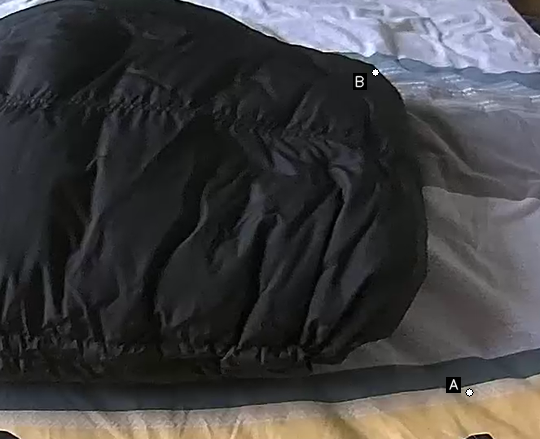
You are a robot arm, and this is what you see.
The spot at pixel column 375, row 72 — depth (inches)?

19.0 inches

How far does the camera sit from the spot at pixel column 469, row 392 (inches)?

13.9 inches

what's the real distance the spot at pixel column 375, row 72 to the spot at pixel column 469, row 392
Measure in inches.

12.3 inches

